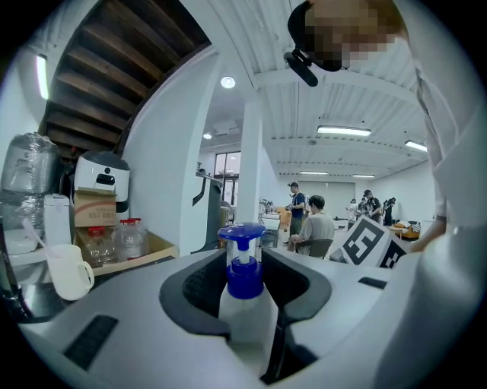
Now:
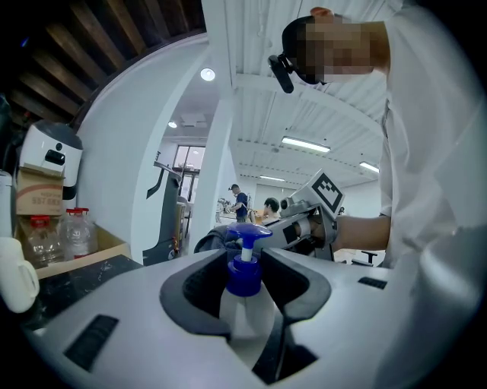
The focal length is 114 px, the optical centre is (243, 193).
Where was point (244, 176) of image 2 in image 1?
[284, 174]
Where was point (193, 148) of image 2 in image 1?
[230, 154]
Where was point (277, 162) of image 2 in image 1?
[316, 155]
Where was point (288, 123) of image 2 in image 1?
[320, 111]
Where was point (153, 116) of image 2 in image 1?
[187, 132]
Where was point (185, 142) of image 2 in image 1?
[222, 150]
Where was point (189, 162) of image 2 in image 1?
[228, 168]
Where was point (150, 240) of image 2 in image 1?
[197, 242]
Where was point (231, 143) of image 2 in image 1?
[265, 143]
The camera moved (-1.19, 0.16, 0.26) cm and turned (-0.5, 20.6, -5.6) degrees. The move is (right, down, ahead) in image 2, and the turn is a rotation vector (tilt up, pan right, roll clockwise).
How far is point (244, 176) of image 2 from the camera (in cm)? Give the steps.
Same point in image 1: (284, 174)
Lens distortion: small
Corrected for the turn = (284, 174) rotated by (0.5, -20.6, 5.6) degrees = (243, 176)
Parallax in x = 243 - 244 = -1 px, too small to triangulate
Depth ≈ 512.5 cm
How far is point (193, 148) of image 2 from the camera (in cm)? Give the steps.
Same point in image 1: (230, 154)
Lens distortion: small
Corrected for the turn = (230, 154) rotated by (0.5, -20.6, 5.6) degrees = (189, 145)
Parallax in x = 189 - 193 = -4 px, too small to triangulate
Depth ≈ 568.9 cm
